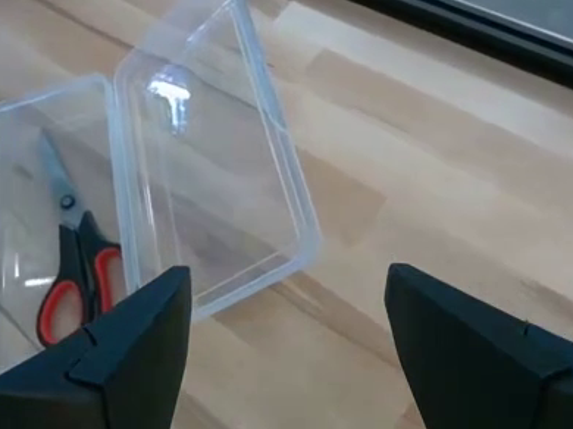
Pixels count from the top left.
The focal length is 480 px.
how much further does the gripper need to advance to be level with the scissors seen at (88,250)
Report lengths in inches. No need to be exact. 8 inches
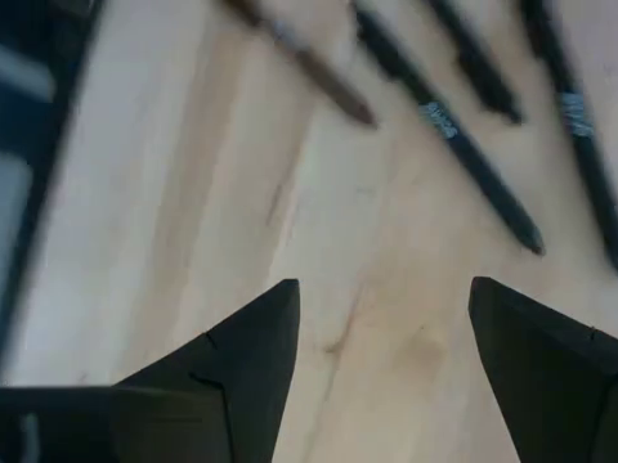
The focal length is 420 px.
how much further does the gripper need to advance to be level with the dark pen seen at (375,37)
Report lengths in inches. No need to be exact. 5 inches
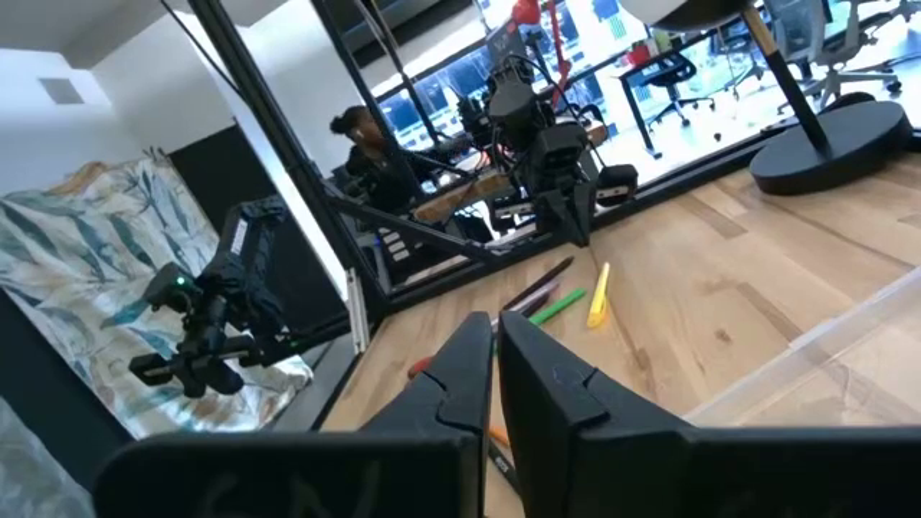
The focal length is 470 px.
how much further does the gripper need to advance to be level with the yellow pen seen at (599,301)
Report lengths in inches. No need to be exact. 15 inches
